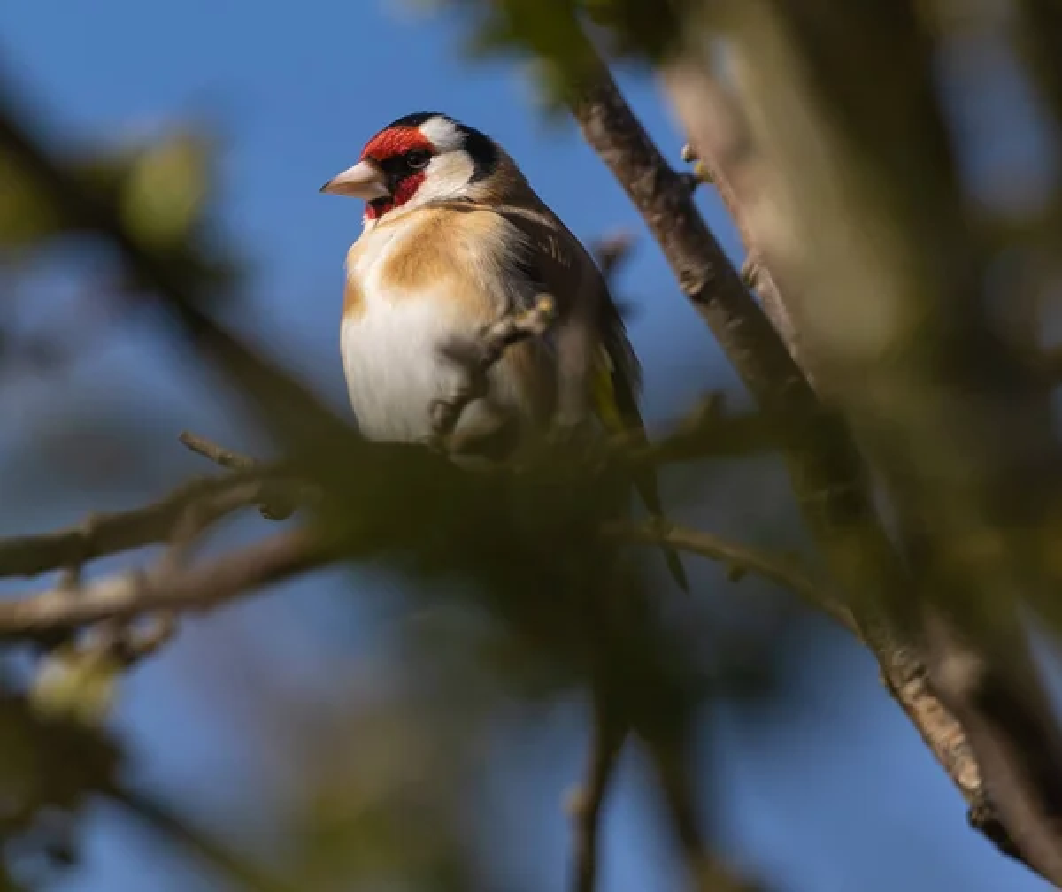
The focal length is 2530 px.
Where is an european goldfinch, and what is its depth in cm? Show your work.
Location: (462, 287)
Edge pixels: (367, 146), (682, 584)
Span in pixels = √((682 - 367)² + (584 - 146)²) = 540 px
Real span ≈ 9.8 cm
Depth = focal length × real span / span in pixels = 2530 × 9.8 / 540 = 45.9 cm
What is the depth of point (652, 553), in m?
0.24
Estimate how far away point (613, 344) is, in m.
0.43
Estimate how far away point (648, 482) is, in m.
0.24
